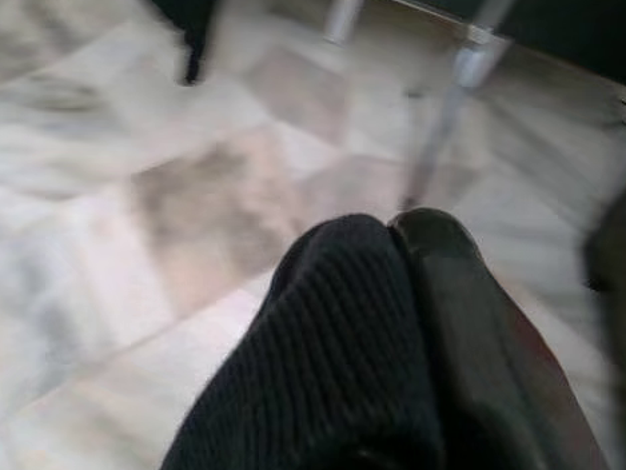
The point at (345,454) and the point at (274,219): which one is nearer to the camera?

the point at (345,454)

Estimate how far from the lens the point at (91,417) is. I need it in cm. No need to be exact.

about 76cm

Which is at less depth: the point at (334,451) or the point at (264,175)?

the point at (334,451)

